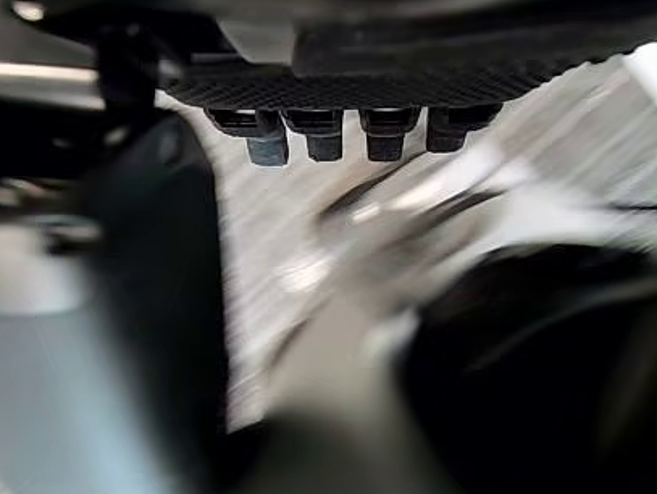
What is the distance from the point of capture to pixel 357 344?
0.351 feet

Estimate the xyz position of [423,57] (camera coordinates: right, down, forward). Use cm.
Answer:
(1.1, -2.1, 5.4)

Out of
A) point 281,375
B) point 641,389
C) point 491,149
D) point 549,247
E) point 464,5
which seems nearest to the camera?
point 464,5

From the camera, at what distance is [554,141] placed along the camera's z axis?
57.4 centimetres

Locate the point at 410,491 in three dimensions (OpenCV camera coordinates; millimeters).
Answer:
(12, 35, 69)

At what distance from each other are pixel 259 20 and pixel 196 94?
2.4 cm

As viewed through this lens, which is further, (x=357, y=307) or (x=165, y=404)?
(x=357, y=307)

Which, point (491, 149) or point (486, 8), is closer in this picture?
point (486, 8)

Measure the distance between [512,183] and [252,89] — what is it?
0.570 meters

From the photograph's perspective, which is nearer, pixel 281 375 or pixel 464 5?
pixel 464 5

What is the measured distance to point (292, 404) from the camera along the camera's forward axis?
88mm

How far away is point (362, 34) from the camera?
5.0 cm

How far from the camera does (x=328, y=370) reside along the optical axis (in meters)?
0.097

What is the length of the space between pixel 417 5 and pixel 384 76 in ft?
0.053

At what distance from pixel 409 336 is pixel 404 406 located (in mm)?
23

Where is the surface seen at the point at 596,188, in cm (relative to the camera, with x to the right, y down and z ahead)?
(33.3, -7.3, 58.6)

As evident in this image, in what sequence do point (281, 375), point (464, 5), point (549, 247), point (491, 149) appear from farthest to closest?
point (491, 149) > point (549, 247) > point (281, 375) > point (464, 5)

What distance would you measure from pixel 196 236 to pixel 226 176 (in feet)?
1.803

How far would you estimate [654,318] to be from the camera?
0.085 metres

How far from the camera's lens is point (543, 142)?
574mm

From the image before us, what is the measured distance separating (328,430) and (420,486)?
1.7 cm

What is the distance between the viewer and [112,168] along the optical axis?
46 millimetres

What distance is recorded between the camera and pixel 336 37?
5.1 centimetres
